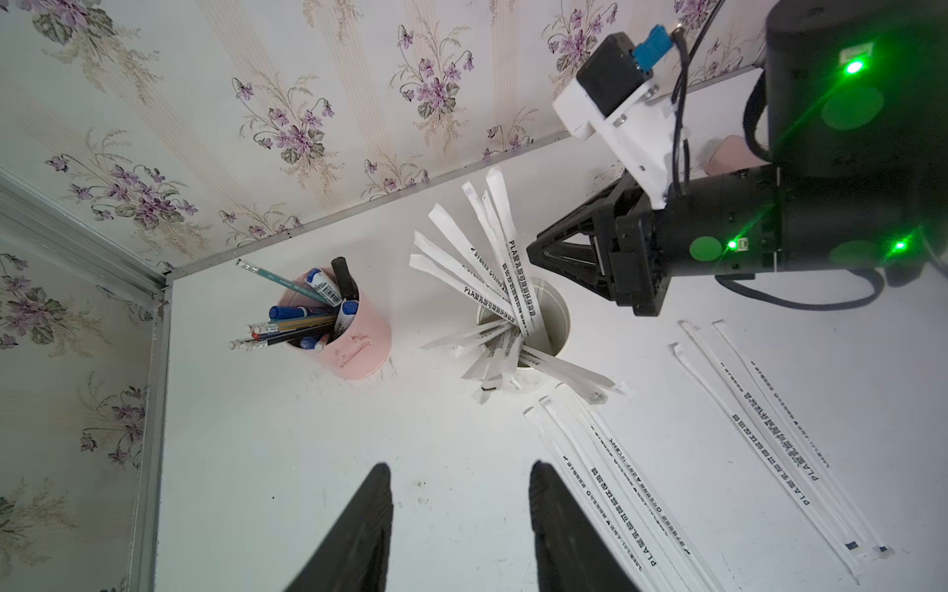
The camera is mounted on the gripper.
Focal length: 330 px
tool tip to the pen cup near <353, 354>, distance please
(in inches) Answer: 11.8
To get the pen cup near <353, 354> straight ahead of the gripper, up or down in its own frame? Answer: down
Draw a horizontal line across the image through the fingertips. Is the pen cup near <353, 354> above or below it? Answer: above
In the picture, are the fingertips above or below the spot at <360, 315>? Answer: below
